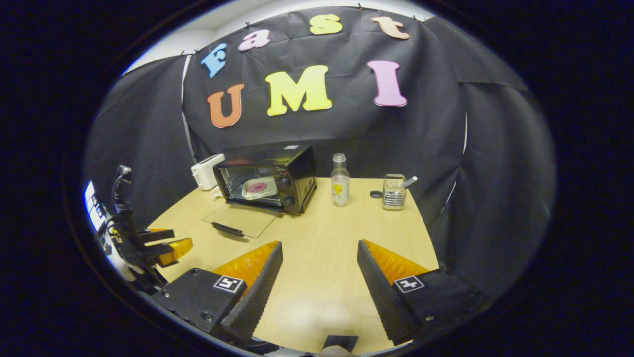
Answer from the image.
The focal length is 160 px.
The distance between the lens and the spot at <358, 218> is 468 millimeters.
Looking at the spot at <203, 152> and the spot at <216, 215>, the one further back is the spot at <203, 152>.
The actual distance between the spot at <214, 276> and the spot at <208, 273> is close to 5 millimeters.
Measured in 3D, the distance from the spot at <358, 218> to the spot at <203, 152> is 1104 millimeters.
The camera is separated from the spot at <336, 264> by 317 millimeters.
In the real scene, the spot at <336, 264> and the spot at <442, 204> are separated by 840 millimeters, point to point.
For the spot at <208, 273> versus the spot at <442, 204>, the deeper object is the spot at <442, 204>.
